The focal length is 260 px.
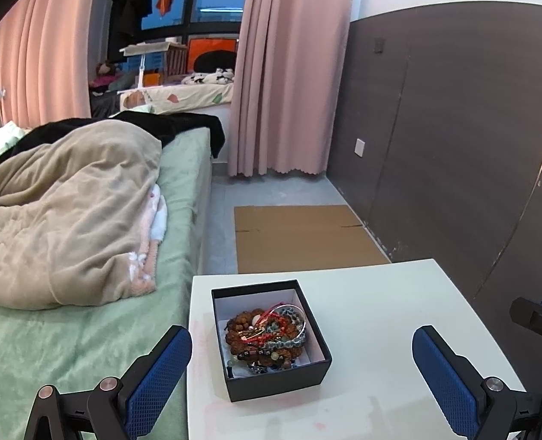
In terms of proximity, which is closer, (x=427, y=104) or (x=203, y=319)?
(x=203, y=319)

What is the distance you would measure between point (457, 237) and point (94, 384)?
3.262ft

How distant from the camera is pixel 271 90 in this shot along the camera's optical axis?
1471mm

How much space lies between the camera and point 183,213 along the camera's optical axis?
570 mm

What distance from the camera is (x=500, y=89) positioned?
0.486 m

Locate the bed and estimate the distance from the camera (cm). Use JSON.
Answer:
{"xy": [83, 338], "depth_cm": 26.8}

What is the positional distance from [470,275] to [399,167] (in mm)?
575

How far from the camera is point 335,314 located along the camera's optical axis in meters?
0.338

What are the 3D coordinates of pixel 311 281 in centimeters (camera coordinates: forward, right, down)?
(39.0, 6.1, 9.4)

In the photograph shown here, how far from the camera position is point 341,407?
0.728 feet

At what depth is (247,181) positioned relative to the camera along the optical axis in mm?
1792

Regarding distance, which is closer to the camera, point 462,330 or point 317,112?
point 462,330

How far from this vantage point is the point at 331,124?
1.666 meters

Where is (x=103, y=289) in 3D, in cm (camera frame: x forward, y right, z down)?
(32.3, -25.0, 9.3)

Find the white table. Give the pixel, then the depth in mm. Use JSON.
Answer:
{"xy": [384, 317], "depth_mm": 331}

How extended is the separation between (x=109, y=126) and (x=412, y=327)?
81.2 cm

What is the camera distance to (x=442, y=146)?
2.566 ft

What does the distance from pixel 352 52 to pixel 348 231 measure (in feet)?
3.800

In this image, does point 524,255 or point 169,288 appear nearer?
point 169,288

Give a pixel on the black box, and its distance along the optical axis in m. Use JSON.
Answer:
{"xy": [270, 345], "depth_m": 0.249}
